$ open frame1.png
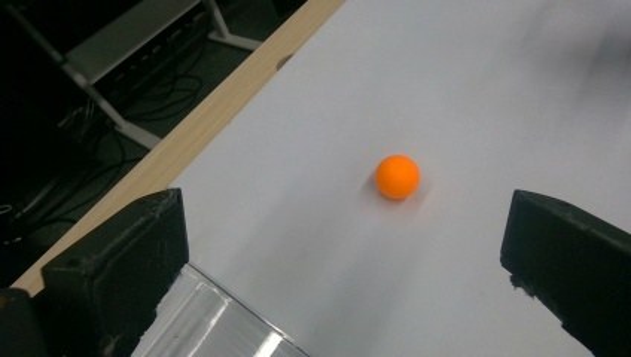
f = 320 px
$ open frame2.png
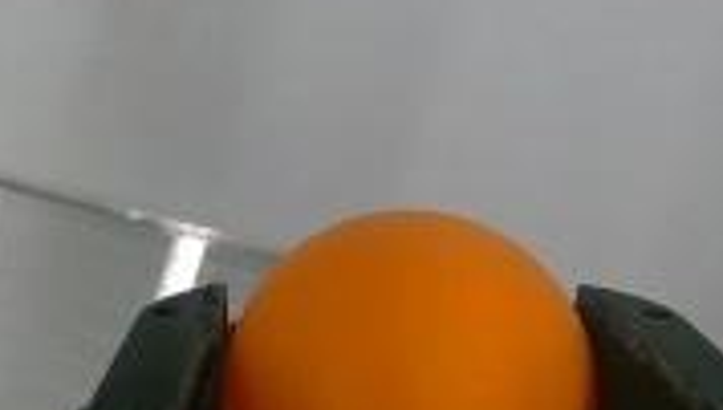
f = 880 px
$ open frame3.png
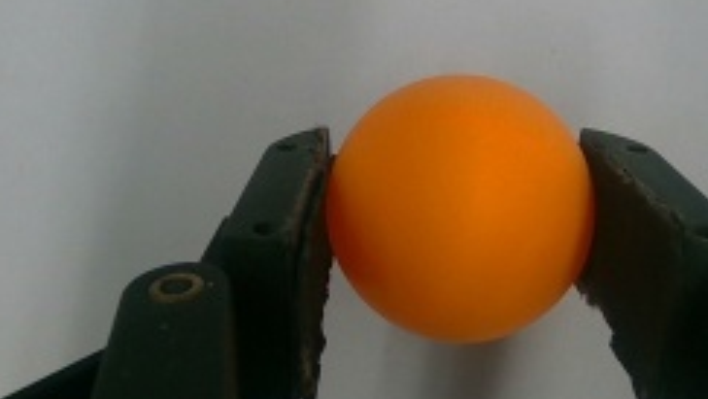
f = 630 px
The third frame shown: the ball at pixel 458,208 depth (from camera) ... 77 mm
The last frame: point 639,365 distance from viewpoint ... 76 mm
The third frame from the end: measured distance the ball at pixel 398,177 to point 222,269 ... 186 mm
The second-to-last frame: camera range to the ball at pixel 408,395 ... 76 mm
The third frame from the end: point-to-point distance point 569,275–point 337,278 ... 225 mm
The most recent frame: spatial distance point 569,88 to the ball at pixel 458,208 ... 79 mm
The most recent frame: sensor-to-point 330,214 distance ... 89 mm
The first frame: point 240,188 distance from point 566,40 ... 418 mm
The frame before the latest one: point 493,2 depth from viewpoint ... 275 mm
